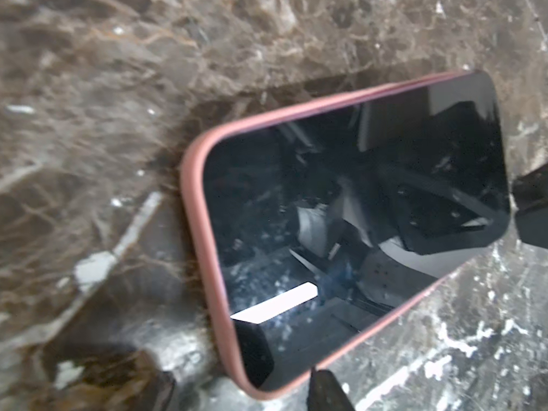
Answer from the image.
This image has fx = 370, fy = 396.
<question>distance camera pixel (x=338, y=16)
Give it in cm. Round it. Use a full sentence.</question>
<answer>Measured from the camera, pixel (x=338, y=16) is 14 centimetres away.</answer>
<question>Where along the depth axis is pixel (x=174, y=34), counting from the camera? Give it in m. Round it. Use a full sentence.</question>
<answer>The distance from the camera to pixel (x=174, y=34) is 0.10 metres.</answer>
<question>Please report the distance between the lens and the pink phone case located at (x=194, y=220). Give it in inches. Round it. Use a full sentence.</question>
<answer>In this image, the depth of the pink phone case located at (x=194, y=220) is roughly 4 inches.</answer>
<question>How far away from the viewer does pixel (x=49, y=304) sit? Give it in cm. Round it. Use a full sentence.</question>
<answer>Pixel (x=49, y=304) lies at roughly 8 centimetres from the camera.</answer>
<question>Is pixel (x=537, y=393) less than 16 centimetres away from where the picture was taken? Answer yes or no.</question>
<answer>no</answer>
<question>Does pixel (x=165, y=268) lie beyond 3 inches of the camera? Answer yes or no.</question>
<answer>yes</answer>
